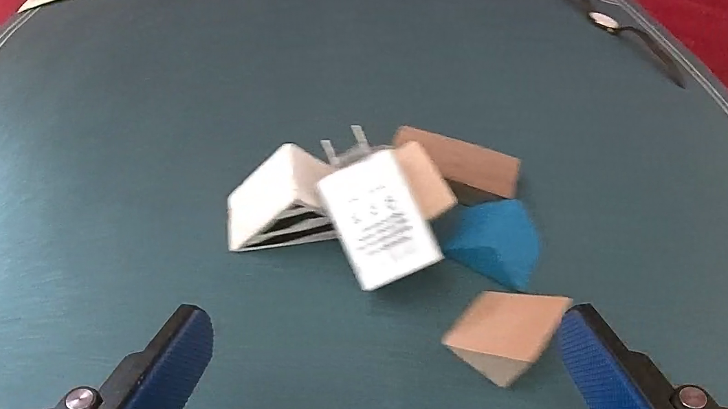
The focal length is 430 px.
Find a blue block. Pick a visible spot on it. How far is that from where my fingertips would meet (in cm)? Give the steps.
Where the fingertips would meet: pixel (387, 295), depth ≈ 13.1 cm
Blue block: pixel (497, 242), depth ≈ 15.6 cm
Forward = object depth − fingertip depth = 15.6 − 13.1 = 2.5 cm
Right of the fingertips ≈ 4.1 cm
Down from the fingertips ≈ -1.3 cm
Total distance = √(forward² + right² + down²) = √(2.5² + 4.1² + (-1.3)²) = 5.0 cm
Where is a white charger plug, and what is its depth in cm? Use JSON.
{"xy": [380, 228], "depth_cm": 14.2}
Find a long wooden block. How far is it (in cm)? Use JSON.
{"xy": [466, 166], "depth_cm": 18.8}
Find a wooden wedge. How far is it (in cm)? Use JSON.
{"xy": [507, 341], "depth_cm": 12.8}
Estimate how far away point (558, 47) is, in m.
0.317
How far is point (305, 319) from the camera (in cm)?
14.7
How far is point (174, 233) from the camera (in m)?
0.165
